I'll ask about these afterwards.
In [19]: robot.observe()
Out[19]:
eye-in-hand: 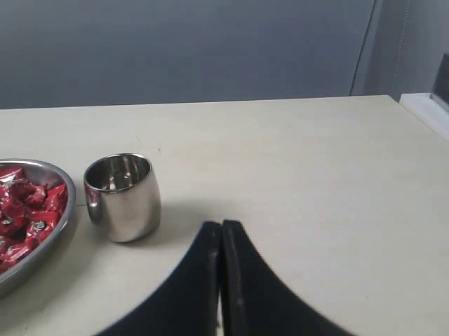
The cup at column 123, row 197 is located 22.9 cm from the end effector's fingertips.
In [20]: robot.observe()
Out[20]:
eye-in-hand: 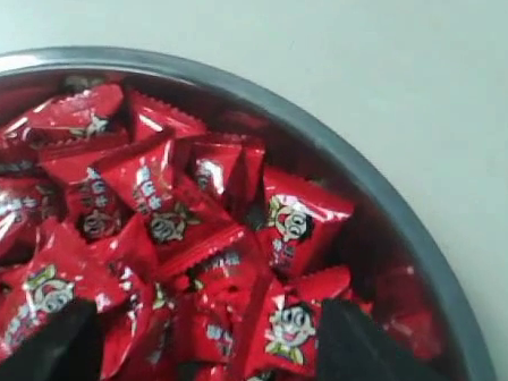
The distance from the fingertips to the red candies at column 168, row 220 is 5.6 cm.
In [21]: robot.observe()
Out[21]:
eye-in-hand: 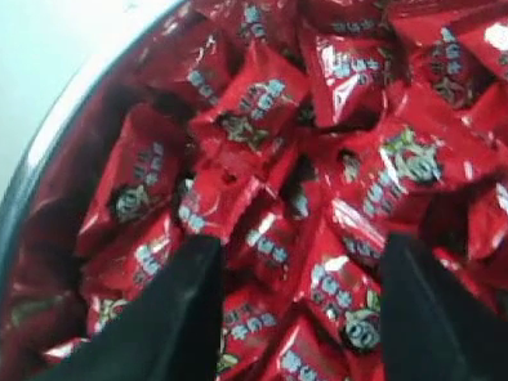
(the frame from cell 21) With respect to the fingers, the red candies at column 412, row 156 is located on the right.
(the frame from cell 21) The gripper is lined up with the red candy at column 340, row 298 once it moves 1.0 cm to the right and 3.1 cm down.
